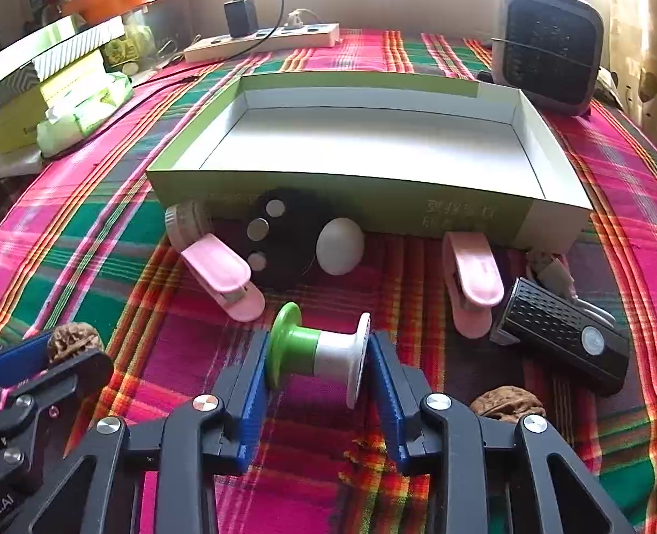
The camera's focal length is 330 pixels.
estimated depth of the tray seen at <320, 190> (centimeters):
14.8
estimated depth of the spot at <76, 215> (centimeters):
20.4
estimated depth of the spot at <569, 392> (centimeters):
10.5
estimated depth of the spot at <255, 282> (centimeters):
14.8
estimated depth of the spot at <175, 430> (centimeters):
6.5
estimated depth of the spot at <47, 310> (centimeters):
14.9
